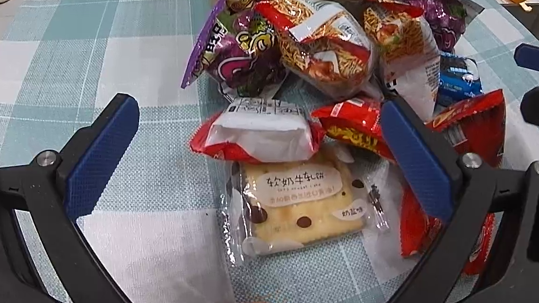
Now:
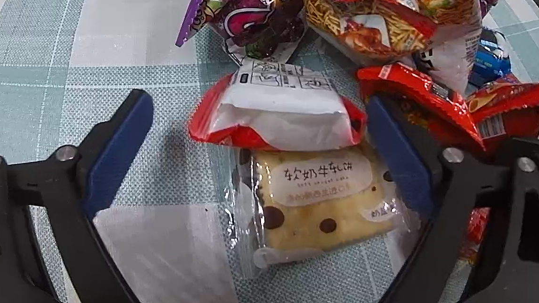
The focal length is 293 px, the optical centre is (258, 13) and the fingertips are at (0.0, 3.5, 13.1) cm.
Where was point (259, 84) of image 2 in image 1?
[243, 112]
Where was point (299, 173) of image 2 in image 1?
[279, 181]
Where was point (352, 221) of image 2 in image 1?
[326, 219]
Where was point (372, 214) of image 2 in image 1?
[343, 214]
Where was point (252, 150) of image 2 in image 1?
[240, 163]
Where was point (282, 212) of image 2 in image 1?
[265, 211]
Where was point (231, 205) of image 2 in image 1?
[226, 208]
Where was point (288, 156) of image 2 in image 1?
[270, 167]
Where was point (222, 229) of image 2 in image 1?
[220, 228]
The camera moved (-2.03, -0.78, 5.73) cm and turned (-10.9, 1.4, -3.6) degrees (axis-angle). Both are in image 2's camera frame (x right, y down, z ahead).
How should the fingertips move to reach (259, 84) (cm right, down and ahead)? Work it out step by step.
Same point in image 1: (243, 112)
Lens distortion: too large to triangulate
Depth by eye ≈ 16.0 cm
Right of the camera = (x - centre x) * depth / focal length = (259 - 258) * 16.0 / 293 = 0.1 cm
Down from the camera = (y - centre y) * depth / focal length = (84 - 13) * 16.0 / 293 = 3.9 cm
From the fingertips = (right, down, depth) - fingertips = (0.1, 3.9, 16.0) - (0.0, 3.5, 13.1) = (0.1, 0.4, 2.9) cm
Between the fingers? no
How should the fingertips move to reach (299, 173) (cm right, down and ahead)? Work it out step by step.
Same point in image 1: (279, 181)
Lens distortion: too large to triangulate
Depth by eye ≈ 15.3 cm
Right of the camera ≈ 2.5 cm
Down from the camera ≈ 9.5 cm
From the fingertips = (right, down, depth) - fingertips = (2.5, 9.5, 15.3) - (0.0, 3.5, 13.1) = (2.5, 6.0, 2.2) cm
Between the fingers? no
